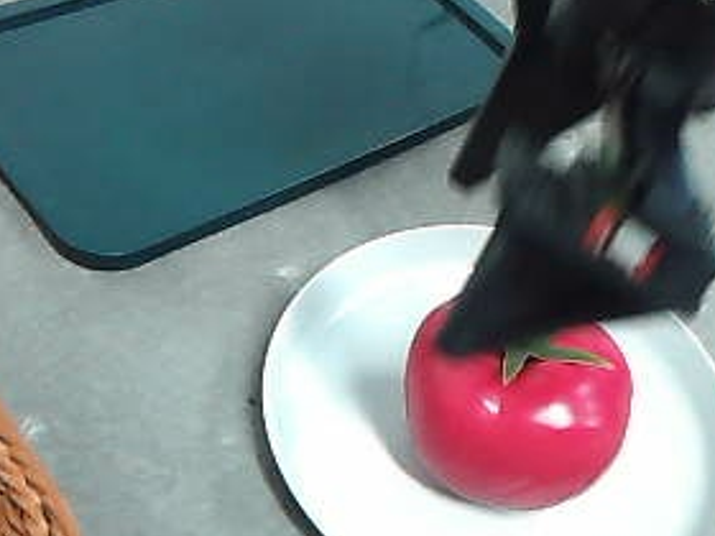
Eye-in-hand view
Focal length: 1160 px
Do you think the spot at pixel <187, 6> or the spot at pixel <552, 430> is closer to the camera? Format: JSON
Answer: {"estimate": "spot at pixel <552, 430>"}
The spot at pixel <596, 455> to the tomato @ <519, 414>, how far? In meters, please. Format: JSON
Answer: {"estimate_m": 0.032}
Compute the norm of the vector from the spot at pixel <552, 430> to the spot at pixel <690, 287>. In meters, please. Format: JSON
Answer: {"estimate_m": 0.073}
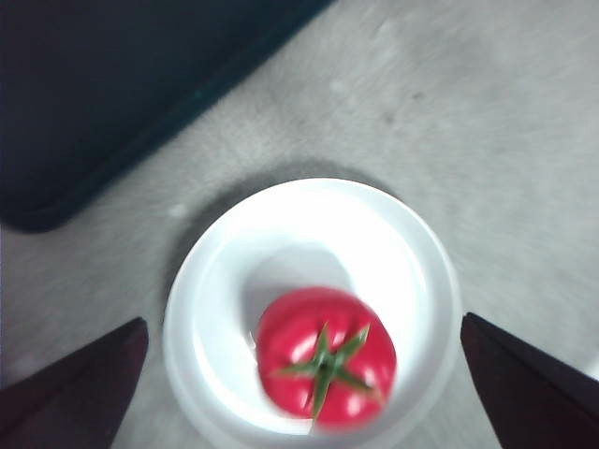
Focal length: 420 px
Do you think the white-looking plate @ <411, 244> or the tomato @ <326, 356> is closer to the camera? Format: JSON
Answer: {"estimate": "tomato"}
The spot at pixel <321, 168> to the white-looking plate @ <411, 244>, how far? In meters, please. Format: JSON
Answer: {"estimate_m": 0.077}
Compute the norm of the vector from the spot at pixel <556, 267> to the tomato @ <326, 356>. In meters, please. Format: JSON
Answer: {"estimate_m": 0.203}
